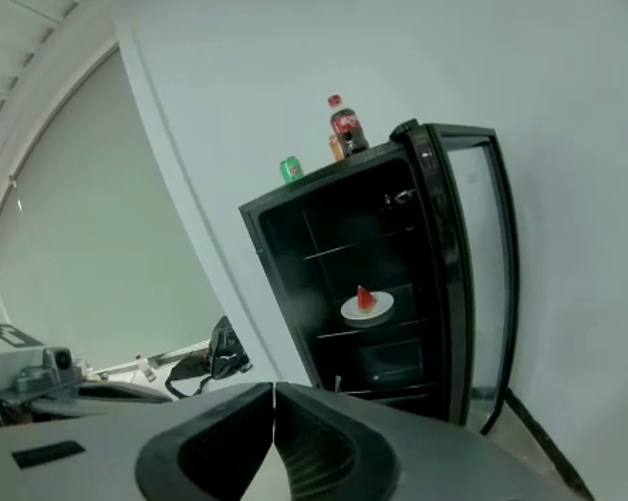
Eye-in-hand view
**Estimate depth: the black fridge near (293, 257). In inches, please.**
23

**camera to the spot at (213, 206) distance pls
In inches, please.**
33

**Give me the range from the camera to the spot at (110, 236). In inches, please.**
38

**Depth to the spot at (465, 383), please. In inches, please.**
15

